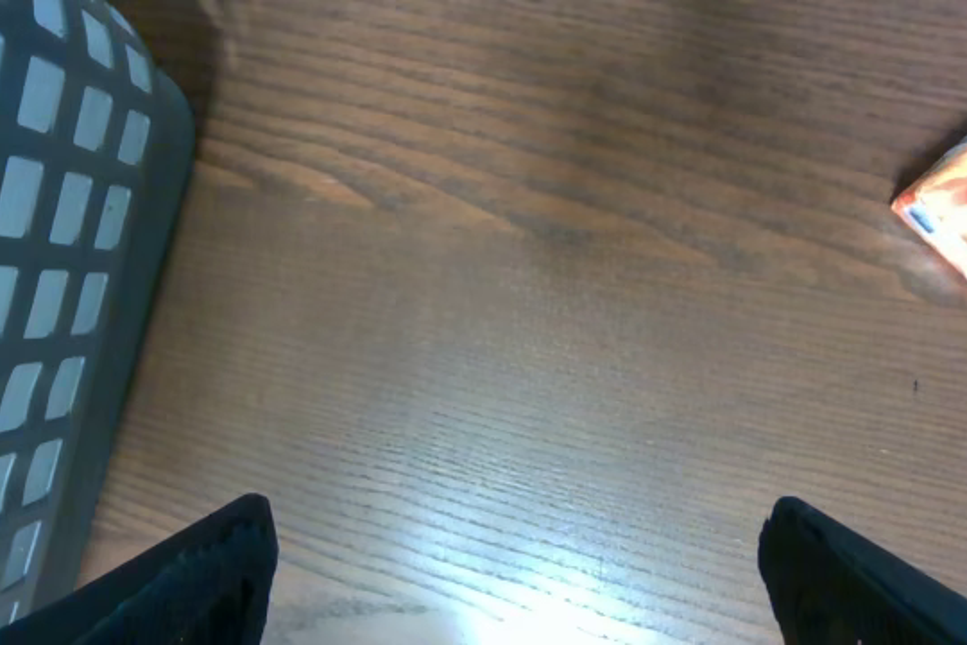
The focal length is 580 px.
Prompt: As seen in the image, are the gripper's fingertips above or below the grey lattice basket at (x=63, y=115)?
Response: below

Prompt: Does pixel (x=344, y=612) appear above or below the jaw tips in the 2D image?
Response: below

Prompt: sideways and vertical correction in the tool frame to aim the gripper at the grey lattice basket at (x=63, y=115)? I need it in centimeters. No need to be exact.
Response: 16 left, then 5 up

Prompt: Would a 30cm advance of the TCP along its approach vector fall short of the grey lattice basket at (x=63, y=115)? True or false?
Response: false

